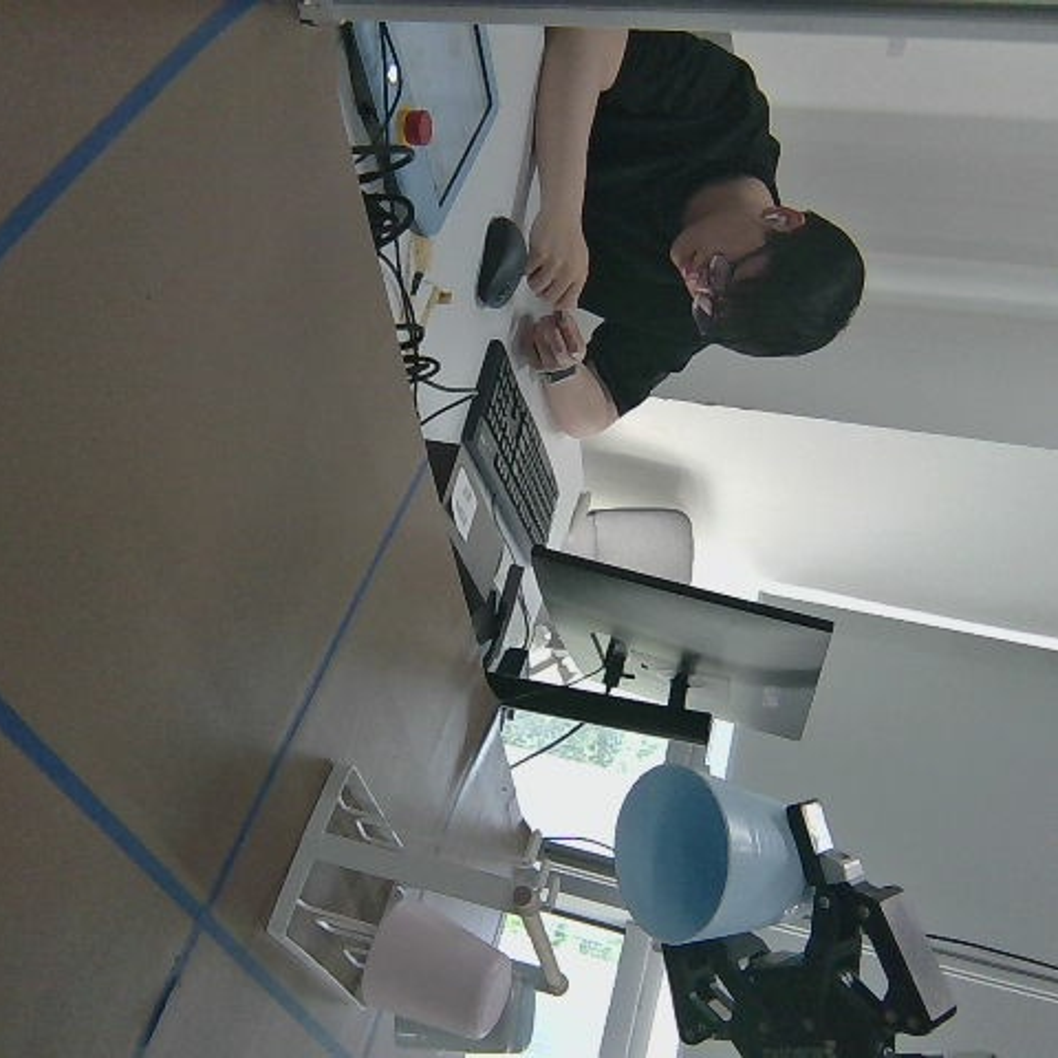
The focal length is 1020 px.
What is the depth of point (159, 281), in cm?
49.2
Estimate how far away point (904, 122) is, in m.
2.442
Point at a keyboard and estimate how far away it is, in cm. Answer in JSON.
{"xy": [503, 439], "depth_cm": 132.6}
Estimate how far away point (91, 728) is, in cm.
49.9
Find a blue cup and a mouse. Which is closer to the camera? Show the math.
Blue cup: pixel (704, 849), depth ≈ 57.5 cm
Mouse: pixel (503, 258), depth ≈ 119.1 cm
Compare the depths: 57.5 < 119.1
Answer: blue cup
